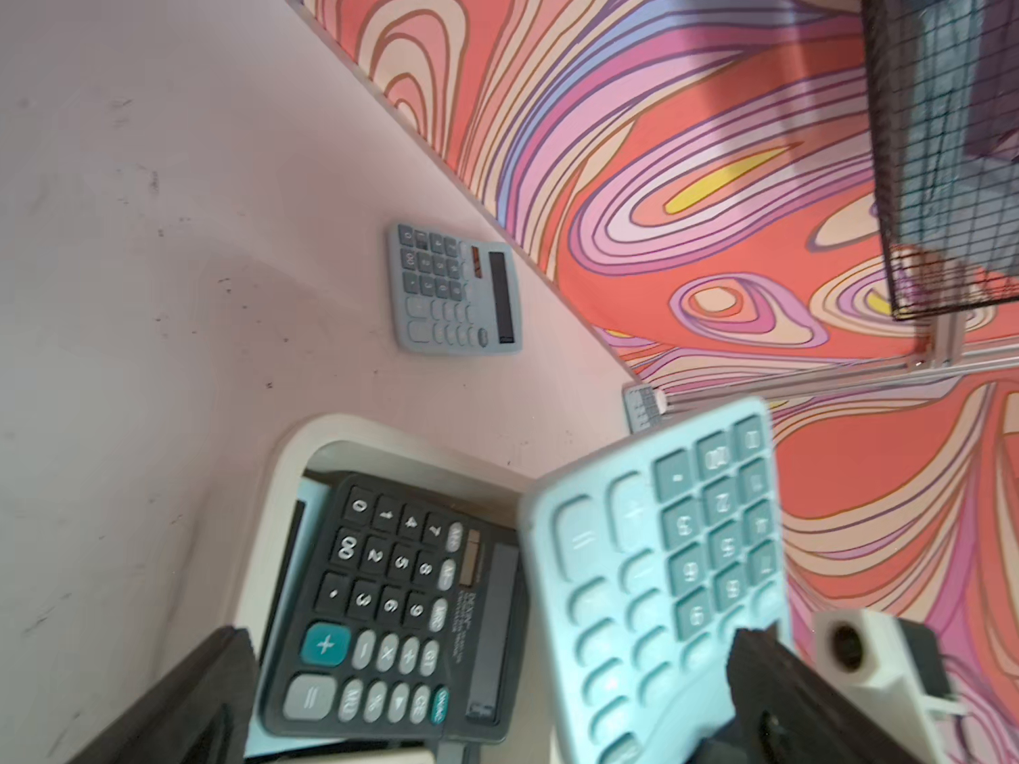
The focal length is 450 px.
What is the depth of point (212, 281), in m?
0.30
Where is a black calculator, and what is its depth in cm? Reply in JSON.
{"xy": [402, 630], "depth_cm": 25.6}
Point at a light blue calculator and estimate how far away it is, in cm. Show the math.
Pixel: (650, 528)
Edge pixels: (636, 435), (697, 746)
Apparent size = sqrt((697 - 636)^2 + (746 - 435)^2) = 317 px
Real size ≈ 11.9 cm
Distance from the camera = focal length * real size / apparent size = 450 * 11.9 / 317 = 16.9 cm
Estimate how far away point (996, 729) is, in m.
0.54
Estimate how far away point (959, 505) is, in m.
0.64
